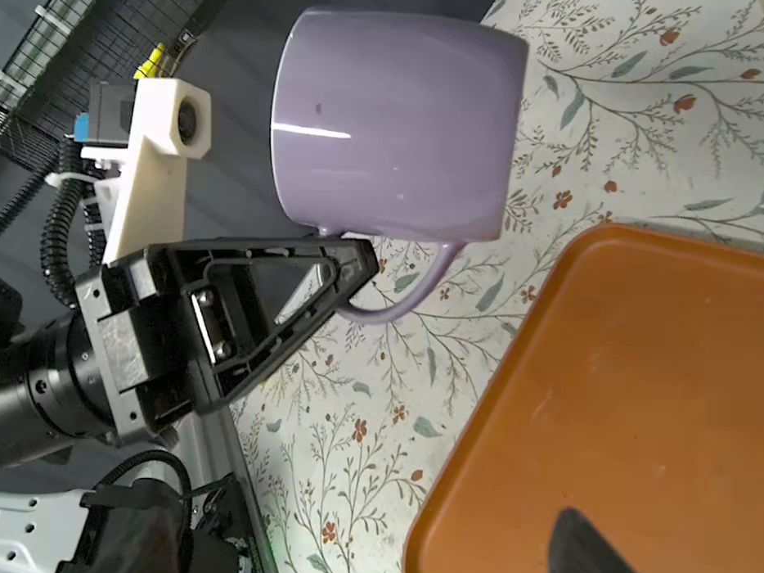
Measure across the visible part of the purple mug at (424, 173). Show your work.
Real size ≈ 8.4 cm
Opposite edges: (270, 151), (508, 186)
Size in the image = √((508 - 270)² + (186 - 151)²) = 241 px
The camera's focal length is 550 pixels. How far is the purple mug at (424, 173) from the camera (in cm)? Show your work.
Depth = focal length · real size / size in the image = 550 · 8.4 / 241 = 19.2 cm
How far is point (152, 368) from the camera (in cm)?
20.7
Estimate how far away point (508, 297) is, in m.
0.43
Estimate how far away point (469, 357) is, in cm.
42.7
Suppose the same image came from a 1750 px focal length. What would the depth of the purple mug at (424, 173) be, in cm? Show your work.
Depth = focal length · real size / size in the image = 1750 · 8.4 / 241 = 61.0 cm
